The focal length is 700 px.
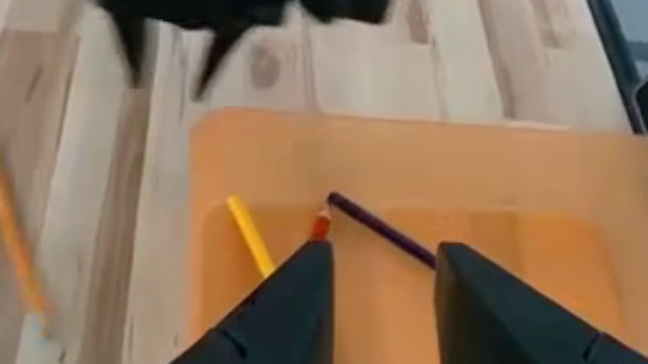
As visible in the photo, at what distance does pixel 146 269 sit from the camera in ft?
1.121

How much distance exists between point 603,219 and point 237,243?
216 millimetres

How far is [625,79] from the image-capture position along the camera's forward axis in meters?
0.493

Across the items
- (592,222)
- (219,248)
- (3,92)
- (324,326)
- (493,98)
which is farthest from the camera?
(493,98)

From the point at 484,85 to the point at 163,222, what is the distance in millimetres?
229

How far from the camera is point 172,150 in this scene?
38.3 centimetres

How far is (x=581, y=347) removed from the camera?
0.071 m

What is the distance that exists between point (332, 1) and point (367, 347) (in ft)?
0.570

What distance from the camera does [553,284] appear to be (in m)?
0.386

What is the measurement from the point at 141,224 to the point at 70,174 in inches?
1.85

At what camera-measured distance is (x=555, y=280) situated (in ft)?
1.274

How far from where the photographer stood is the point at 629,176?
38.7 cm

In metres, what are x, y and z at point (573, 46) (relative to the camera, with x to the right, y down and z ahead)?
(0.181, -0.098, 0.503)

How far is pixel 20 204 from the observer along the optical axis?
347 millimetres

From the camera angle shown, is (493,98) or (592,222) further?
(493,98)

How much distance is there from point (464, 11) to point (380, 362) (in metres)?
0.273

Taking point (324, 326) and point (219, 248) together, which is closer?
point (324, 326)

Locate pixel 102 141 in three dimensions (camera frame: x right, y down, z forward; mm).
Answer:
(-118, -22, 376)

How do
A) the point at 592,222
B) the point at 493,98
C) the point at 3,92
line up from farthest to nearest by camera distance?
the point at 493,98 → the point at 592,222 → the point at 3,92

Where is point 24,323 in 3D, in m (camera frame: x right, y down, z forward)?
(-0.133, 0.063, 0.316)

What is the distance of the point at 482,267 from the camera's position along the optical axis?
0.094 metres

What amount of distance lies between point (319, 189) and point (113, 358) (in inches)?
5.22

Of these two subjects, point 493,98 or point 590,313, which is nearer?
point 590,313
